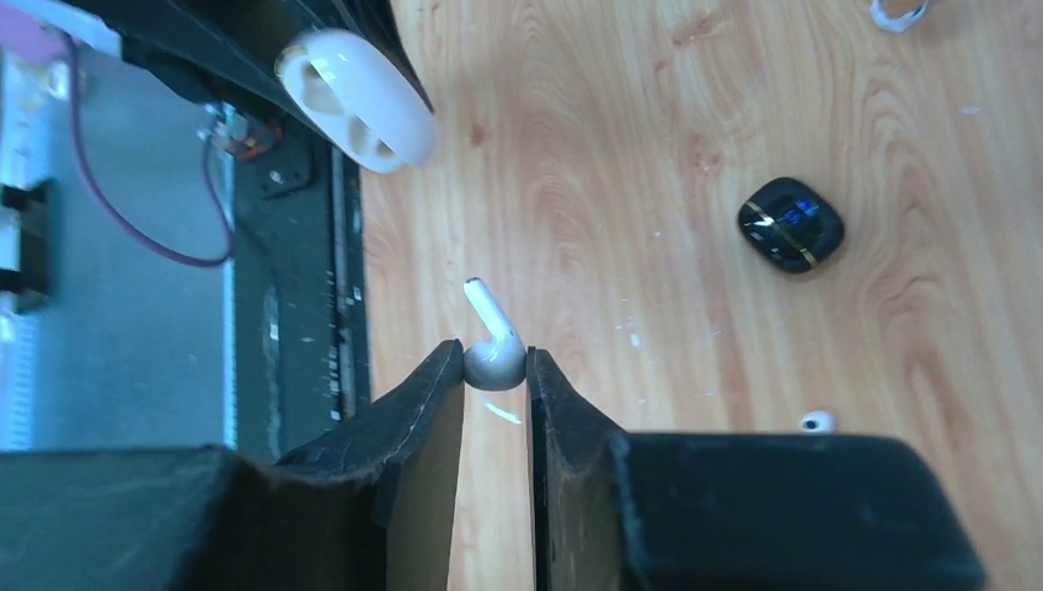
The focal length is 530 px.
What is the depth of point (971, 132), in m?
0.280
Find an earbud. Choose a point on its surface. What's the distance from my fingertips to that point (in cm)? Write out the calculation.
Where the fingertips would meet: at (495, 356), depth: about 14.9 cm
Earbud: at (493, 357), depth: about 14.2 cm
Forward = object depth - fingertip depth = 14.2 - 14.9 = -0.7 cm
Right of the fingertips: about 0.0 cm
Down from the fingertips: about -0.1 cm
Total distance = sqrt(forward^2 + right^2 + down^2) = sqrt((-0.7)^2 + 0.0^2 + (-0.1)^2) = 0.7 cm
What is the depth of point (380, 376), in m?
0.419
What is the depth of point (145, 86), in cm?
60.6
